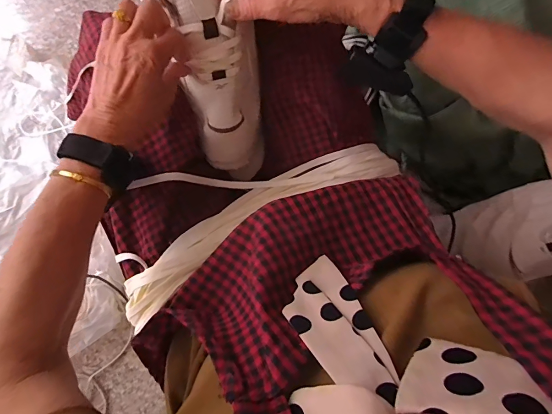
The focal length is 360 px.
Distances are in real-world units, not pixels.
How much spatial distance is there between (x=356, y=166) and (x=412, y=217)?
0.314ft

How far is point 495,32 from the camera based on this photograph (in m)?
0.296

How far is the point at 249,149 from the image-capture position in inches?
17.92

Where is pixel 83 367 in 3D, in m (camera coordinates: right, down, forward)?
(-0.380, 0.315, 0.670)

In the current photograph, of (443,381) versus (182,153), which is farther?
(182,153)

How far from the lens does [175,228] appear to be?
394 mm

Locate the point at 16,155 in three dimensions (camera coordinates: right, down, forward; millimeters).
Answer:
(-608, -121, 783)

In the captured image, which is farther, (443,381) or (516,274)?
(516,274)

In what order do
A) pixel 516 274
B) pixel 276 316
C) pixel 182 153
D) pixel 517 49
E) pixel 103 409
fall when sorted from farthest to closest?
pixel 103 409
pixel 516 274
pixel 182 153
pixel 517 49
pixel 276 316

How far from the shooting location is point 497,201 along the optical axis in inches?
26.78

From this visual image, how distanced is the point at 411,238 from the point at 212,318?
0.192 meters

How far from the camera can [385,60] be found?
0.353 m

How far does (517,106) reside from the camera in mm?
311

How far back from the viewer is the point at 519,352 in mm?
202

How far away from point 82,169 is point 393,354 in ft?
0.898

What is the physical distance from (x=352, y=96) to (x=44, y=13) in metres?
0.909

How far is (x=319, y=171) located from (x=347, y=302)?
0.638 ft

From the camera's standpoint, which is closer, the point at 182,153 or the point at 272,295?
the point at 272,295

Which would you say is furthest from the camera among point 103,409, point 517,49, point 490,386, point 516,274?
point 103,409

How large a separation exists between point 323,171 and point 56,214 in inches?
10.89

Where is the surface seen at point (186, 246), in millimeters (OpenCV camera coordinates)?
(-97, 42, 375)

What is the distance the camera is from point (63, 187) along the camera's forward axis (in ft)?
0.922

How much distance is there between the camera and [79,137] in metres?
0.301
